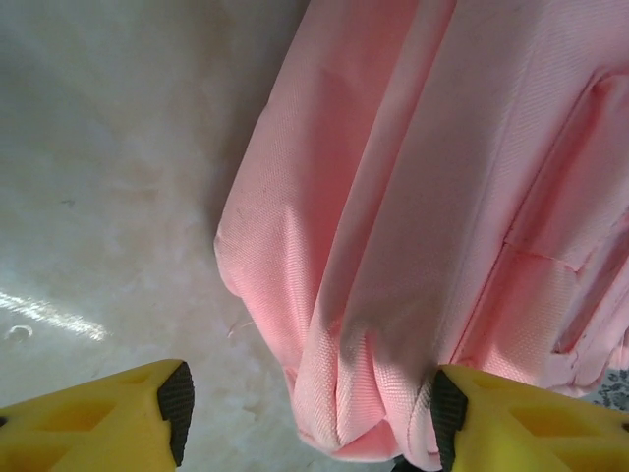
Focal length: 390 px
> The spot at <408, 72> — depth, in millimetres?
99 mm
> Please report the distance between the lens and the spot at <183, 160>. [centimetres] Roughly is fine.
14 cm
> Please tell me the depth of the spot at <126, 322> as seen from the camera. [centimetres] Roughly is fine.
15 cm
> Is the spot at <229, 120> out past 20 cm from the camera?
no
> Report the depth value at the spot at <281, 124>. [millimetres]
125 mm
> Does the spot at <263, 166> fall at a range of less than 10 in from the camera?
yes
